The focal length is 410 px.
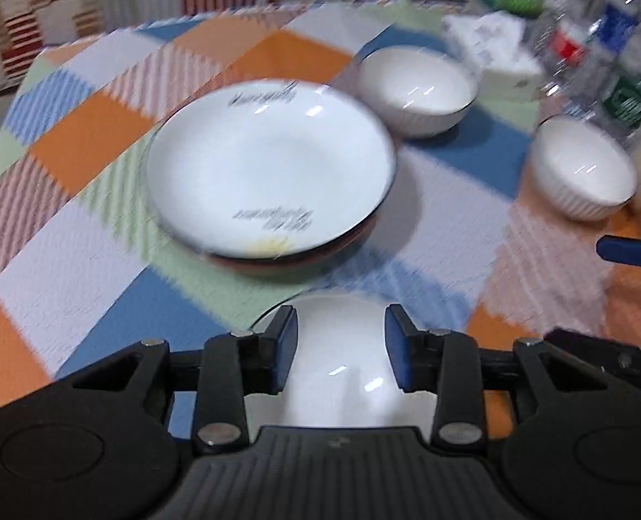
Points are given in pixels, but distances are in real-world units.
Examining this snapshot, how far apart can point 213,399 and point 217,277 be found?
0.25 metres

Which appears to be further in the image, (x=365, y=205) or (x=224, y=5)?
(x=224, y=5)

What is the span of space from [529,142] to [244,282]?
35.2 cm

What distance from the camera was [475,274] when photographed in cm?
32.5

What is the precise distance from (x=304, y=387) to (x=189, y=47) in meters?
0.46

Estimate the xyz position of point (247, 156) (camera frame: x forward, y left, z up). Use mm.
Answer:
(350, 64, 90)

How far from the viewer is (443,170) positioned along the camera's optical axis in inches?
15.19

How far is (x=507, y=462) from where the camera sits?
0.05 meters

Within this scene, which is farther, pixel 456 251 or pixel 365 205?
pixel 456 251

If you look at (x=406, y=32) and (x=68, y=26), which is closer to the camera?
(x=406, y=32)

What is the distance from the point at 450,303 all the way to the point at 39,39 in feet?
4.86

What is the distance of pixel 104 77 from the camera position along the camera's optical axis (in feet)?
1.46

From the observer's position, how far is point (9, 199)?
1.108 feet

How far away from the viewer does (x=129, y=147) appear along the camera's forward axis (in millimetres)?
382

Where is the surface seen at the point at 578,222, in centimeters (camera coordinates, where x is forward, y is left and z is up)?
(36.0, -26.3, 3.3)

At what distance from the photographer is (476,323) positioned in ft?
0.99

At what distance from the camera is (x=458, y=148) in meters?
0.40
